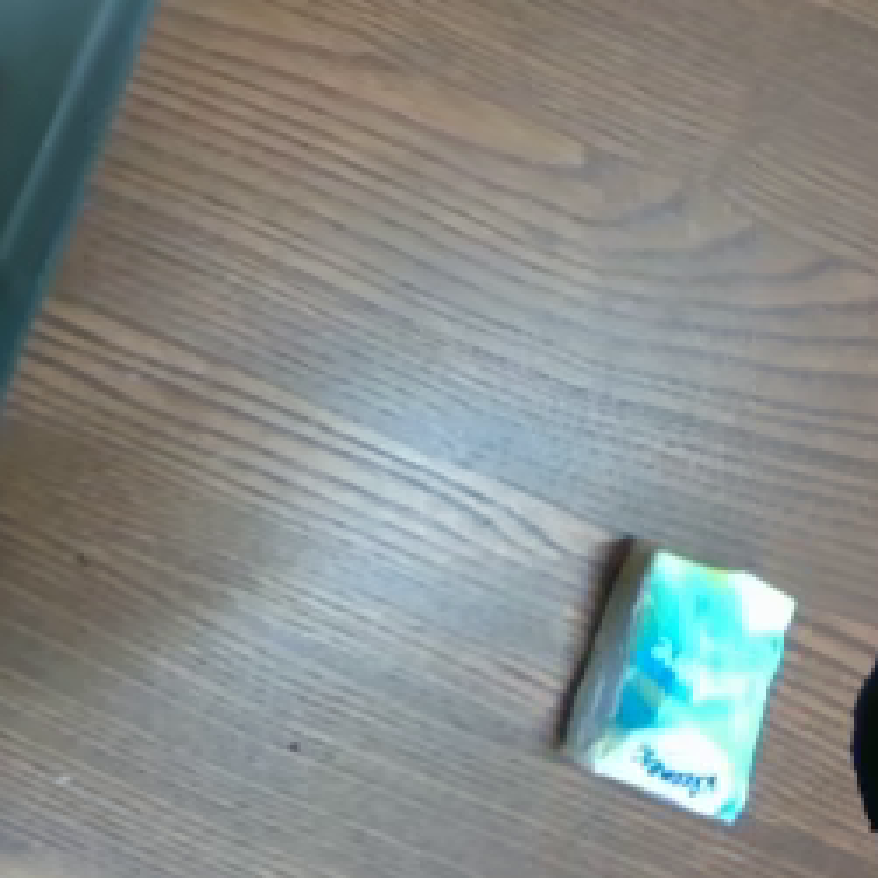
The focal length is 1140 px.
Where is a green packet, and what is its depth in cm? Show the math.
Location: (683, 659)
Endpoints: (647, 790), (713, 573)
Size in the image = √((713 - 647)² + (790 - 573)²) = 227 px
True size ≈ 7.0 cm
Depth = focal length · true size / size in the image = 1140 · 7.0 / 227 = 35.2 cm
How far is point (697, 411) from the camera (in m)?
0.40
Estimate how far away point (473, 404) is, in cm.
38.9
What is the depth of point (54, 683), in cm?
36.1
